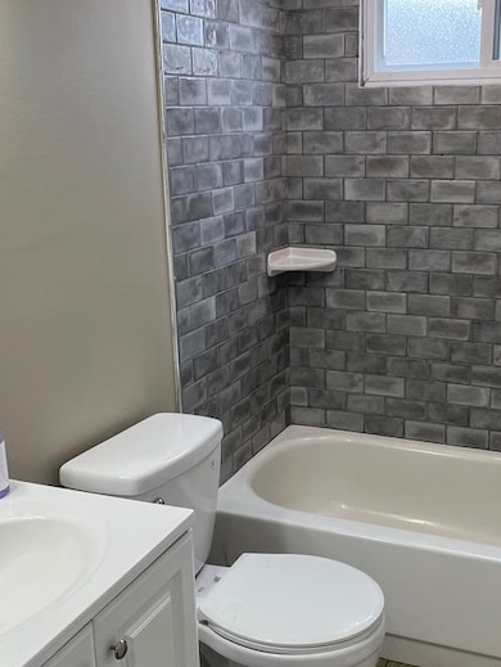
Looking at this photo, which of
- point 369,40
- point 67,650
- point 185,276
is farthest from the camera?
point 369,40

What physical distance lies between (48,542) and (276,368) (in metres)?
1.73

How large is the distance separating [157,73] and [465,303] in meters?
1.41

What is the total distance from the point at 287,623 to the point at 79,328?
887 millimetres

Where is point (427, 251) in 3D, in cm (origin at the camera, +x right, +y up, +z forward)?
(66, 31, 306)

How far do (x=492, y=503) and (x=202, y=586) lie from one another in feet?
4.35

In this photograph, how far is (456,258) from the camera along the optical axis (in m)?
3.02

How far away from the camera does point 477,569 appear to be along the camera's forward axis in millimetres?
2399

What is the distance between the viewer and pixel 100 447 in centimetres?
211

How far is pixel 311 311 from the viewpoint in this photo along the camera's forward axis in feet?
10.9

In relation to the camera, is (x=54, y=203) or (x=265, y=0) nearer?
(x=54, y=203)

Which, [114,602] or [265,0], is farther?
[265,0]

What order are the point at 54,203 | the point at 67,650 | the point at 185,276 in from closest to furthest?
the point at 67,650, the point at 54,203, the point at 185,276

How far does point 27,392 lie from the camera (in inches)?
76.9

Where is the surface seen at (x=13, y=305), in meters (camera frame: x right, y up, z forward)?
(-0.53, 0.06, 1.89)

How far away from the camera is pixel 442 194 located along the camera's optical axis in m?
3.00

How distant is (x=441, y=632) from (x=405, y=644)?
0.14 m

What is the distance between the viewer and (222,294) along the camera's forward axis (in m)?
2.78

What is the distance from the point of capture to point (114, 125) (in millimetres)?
2188

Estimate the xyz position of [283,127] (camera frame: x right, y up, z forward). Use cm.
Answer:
(13, 78, 315)

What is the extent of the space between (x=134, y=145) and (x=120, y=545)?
1159 millimetres

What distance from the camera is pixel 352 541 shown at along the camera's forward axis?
2540mm

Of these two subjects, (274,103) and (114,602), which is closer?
(114,602)
